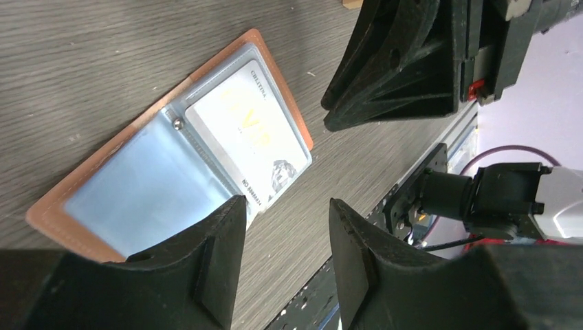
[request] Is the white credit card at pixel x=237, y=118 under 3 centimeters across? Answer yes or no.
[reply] No.
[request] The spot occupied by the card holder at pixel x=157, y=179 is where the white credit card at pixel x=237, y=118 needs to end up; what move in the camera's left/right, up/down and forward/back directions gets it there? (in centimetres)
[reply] left by 3.9 / down by 3.5 / back by 1.9
